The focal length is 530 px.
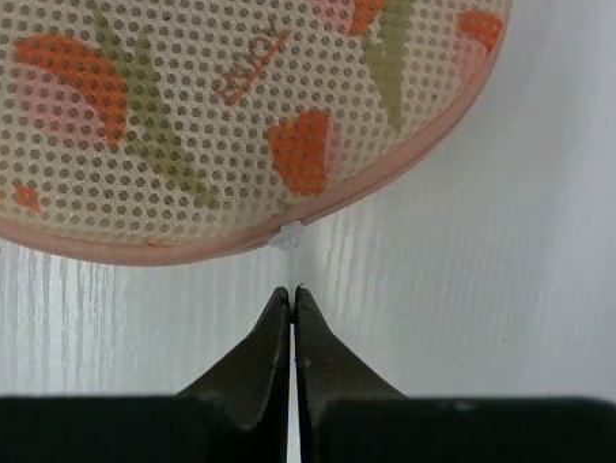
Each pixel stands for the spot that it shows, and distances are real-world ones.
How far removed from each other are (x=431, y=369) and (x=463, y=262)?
0.041m

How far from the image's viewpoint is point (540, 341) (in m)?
0.197

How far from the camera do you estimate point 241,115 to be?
0.432 feet

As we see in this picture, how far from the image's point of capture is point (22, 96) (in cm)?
12.3

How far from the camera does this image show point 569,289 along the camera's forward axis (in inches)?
7.67

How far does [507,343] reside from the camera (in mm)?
195

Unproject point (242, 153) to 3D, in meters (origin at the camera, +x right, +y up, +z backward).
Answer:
(-0.016, 0.019, -0.131)

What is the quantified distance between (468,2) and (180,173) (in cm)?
8.3

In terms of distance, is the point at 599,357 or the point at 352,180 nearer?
the point at 352,180

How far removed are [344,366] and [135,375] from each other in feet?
0.378

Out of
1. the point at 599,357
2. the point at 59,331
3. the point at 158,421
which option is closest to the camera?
the point at 158,421

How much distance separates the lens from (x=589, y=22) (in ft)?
0.596

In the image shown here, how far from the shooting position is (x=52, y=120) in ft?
0.407

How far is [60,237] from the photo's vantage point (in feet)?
0.427

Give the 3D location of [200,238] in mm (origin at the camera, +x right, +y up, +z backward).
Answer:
(-27, -2, -133)

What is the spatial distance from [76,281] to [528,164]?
16.0cm

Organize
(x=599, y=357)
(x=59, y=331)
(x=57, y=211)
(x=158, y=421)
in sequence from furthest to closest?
(x=599, y=357)
(x=59, y=331)
(x=57, y=211)
(x=158, y=421)

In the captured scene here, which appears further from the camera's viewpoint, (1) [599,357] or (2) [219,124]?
(1) [599,357]

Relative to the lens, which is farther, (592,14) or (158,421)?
(592,14)

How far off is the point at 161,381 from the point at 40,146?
0.095 meters

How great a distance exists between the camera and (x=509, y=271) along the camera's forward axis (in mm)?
192

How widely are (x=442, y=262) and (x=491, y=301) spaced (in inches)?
0.94

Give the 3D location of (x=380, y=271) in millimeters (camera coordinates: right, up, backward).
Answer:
(25, -14, -187)
